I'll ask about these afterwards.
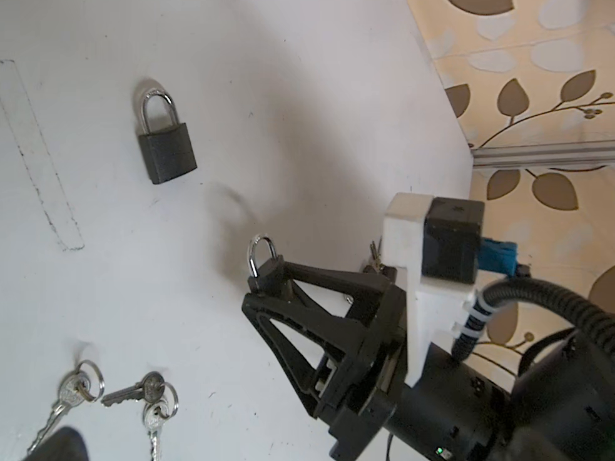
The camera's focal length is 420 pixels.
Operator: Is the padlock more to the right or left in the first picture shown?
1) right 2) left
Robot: 2) left
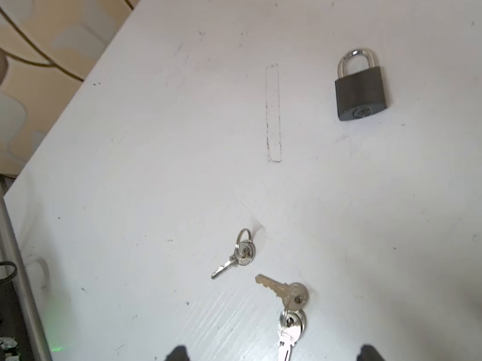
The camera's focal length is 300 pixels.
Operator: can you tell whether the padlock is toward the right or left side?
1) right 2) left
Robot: 1) right
